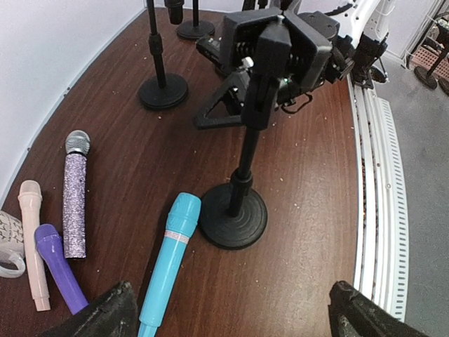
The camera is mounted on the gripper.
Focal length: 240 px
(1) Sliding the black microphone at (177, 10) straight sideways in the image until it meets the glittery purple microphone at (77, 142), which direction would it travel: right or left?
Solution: left
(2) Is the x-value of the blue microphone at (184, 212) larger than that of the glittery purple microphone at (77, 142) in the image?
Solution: yes
